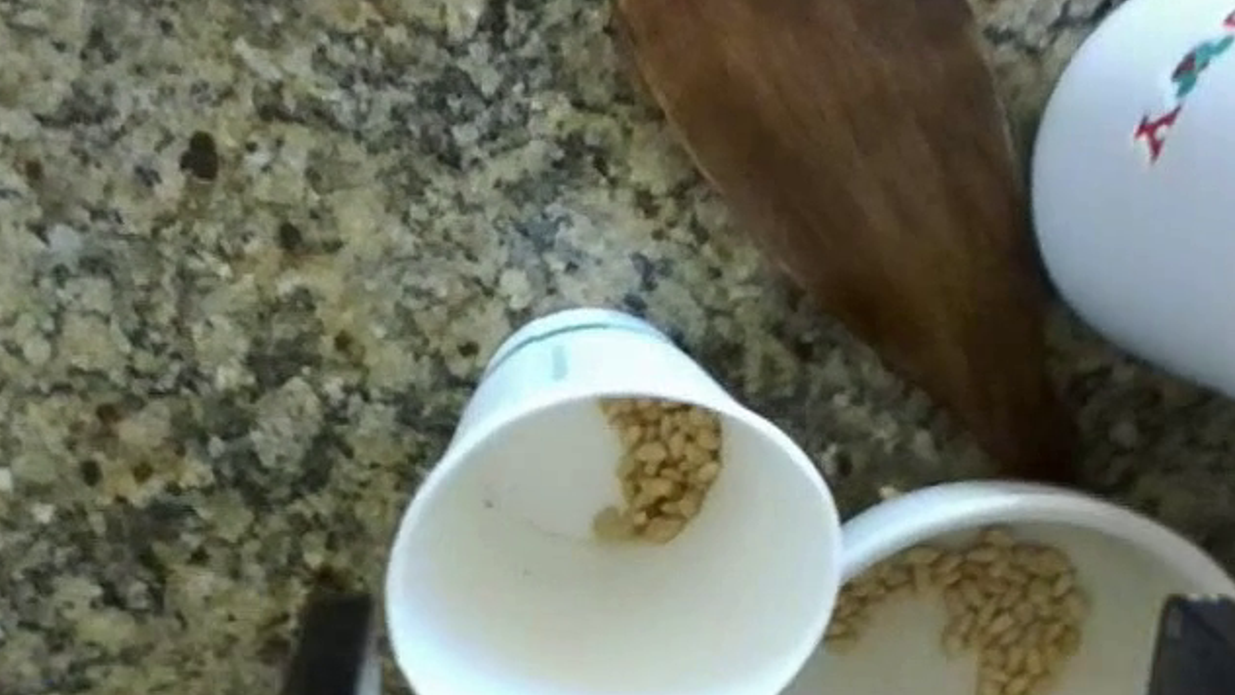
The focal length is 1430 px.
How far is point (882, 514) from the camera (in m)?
0.354
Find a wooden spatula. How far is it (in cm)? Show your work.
Position in the image: (802, 38)
Opposite edges: (776, 259), (1012, 149)
Size in the image = sqrt((1012 - 776)**2 + (259 - 149)**2) = 260 px
Actual size ~ 6.2 cm
Distance from the camera = focal length * actual size / size in the image = 1430 * 6.2 / 260 = 34.1 cm
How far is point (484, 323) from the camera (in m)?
0.378
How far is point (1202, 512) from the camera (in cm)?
39.3
